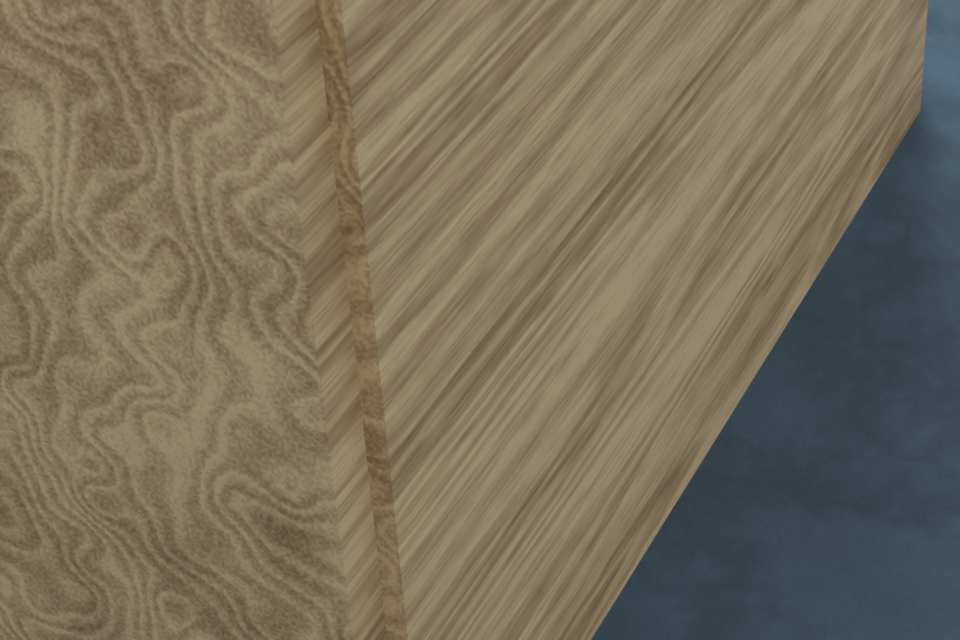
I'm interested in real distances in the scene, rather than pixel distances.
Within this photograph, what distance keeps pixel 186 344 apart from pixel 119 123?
0.033 m

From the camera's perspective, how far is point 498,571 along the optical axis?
0.340m

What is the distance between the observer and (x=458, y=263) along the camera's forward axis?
0.985 ft

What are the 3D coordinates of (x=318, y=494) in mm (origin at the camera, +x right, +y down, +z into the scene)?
(-21, 23, 291)

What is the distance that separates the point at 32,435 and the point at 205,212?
0.059 meters

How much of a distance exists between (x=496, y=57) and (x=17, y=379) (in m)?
0.080

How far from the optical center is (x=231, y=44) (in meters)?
0.253

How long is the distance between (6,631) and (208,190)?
0.107m

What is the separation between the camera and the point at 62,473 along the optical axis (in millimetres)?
314

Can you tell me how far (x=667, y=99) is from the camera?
36.2cm

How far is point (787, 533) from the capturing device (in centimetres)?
40.9

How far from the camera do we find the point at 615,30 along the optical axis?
0.334 metres

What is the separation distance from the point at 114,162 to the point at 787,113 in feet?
0.617

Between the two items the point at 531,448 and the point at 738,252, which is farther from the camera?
the point at 738,252

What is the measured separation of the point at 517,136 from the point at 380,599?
6.8cm

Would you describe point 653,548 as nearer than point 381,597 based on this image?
No

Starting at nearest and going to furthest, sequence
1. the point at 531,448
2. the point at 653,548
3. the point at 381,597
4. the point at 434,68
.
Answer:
the point at 434,68 → the point at 381,597 → the point at 531,448 → the point at 653,548

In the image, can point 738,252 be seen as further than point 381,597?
Yes

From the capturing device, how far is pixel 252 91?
255 millimetres

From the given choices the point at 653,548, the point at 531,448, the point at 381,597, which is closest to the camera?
the point at 381,597

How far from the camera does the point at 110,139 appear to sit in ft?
0.888

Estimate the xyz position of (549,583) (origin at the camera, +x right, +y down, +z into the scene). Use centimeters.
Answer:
(1.1, 4.4, 36.3)

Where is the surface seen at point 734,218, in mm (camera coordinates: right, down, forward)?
(48, -19, 411)
